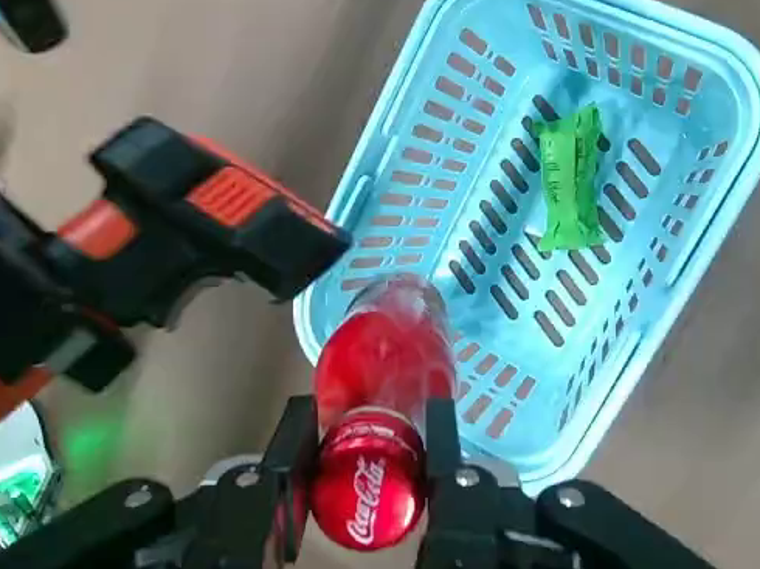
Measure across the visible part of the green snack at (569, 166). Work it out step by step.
Real size ~ 11.3 cm
Edge pixels: (568, 117), (571, 249)
Size in pixels = sqrt((571 - 568)**2 + (249 - 117)**2) = 132 px
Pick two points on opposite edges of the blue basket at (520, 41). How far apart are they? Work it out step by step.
Real size ~ 23.2 cm
Edge pixels: (374, 110), (688, 296)
Size in pixels = sqrt((688 - 374)**2 + (296 - 110)**2) = 365 px
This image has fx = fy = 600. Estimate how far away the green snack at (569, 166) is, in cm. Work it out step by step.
Distance from the camera = focal length * real size / size in pixels = 600 * 11.3 / 132 = 51.4 cm
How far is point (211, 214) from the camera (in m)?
0.224
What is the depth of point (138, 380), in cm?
75.9
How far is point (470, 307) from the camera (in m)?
0.582
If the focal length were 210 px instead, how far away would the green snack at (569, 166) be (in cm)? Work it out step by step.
Distance from the camera = focal length * real size / size in pixels = 210 * 11.3 / 132 = 18.0 cm
